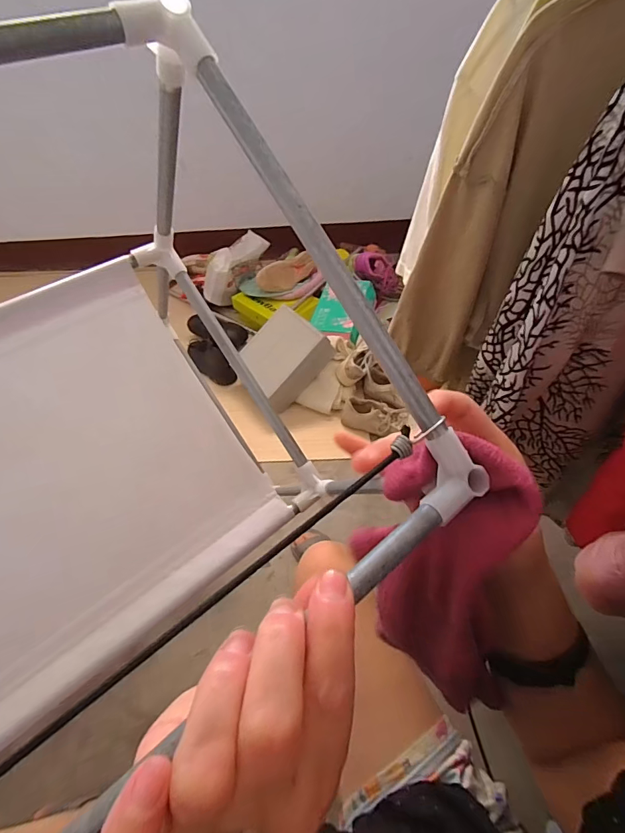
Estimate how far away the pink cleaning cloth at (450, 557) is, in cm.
26.2
